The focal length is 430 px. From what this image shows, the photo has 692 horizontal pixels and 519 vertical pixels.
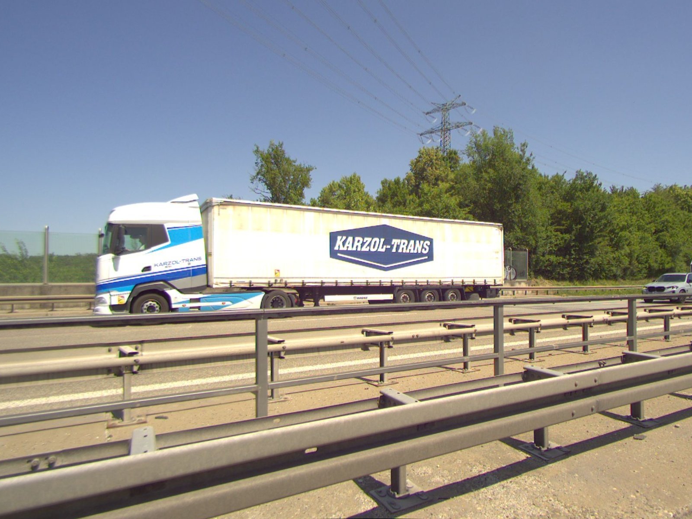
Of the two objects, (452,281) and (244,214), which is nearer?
(244,214)

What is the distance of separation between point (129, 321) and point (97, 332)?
2324 mm

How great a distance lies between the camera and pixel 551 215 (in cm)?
4289

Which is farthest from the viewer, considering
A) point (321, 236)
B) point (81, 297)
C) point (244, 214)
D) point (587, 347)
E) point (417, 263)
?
point (81, 297)

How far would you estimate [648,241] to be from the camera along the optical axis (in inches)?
1943

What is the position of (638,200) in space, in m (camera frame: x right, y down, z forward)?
(38.94, -7.60, 54.43)

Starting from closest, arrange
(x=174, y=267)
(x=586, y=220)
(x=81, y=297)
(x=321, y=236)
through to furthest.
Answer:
1. (x=174, y=267)
2. (x=321, y=236)
3. (x=81, y=297)
4. (x=586, y=220)

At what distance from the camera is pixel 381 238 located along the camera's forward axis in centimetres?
1735

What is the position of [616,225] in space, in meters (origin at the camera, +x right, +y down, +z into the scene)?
(31.33, -3.78, 47.48)

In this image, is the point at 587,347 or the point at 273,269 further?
the point at 273,269

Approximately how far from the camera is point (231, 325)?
11.7 metres

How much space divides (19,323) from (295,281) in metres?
8.12

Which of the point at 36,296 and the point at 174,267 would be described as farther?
the point at 36,296

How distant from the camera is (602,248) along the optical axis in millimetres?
43781

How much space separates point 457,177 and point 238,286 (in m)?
27.7

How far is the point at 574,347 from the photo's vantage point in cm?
680

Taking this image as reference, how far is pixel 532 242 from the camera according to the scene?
134ft

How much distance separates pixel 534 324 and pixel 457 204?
101 ft

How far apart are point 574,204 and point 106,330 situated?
41.8m

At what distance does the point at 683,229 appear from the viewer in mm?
65814

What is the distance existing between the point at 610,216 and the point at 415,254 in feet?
109

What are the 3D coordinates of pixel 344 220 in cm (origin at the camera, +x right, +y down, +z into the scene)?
(-5, -147, 1661)

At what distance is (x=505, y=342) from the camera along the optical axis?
802 centimetres
